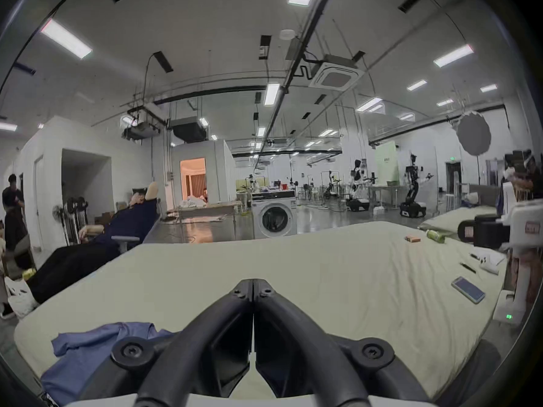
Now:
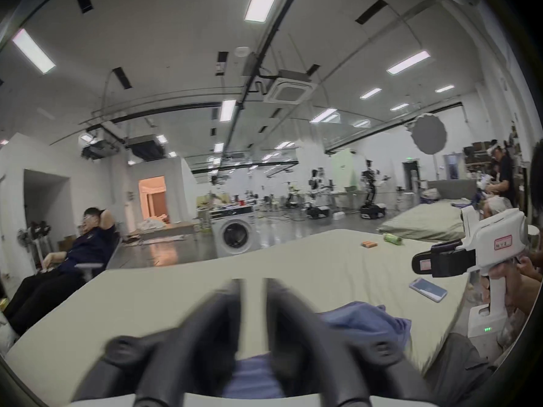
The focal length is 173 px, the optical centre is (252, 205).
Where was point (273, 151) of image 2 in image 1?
[316, 139]
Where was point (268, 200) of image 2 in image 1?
[307, 189]
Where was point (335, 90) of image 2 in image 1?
[381, 79]
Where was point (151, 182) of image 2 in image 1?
[192, 164]
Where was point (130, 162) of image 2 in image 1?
[171, 143]
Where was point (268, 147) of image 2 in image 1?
[311, 134]
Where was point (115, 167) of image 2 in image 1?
[156, 148]
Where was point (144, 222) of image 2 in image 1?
[185, 200]
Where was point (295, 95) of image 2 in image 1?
[341, 81]
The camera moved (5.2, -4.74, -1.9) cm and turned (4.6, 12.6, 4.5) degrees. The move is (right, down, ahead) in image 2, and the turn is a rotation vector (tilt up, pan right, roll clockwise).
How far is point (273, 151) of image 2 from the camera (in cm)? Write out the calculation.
Same point in image 1: (316, 139)
Lens distortion: too large to triangulate
Depth ≈ 957.5 cm
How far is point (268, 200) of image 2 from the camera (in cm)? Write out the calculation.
Same point in image 1: (307, 189)
Lens distortion: small
Corrected for the turn = (307, 189) rotated by (-4.6, -12.6, -4.5) degrees = (266, 201)
Disparity in x = 266 − 268 = -2 px, too small to triangulate
Depth ≈ 907.1 cm
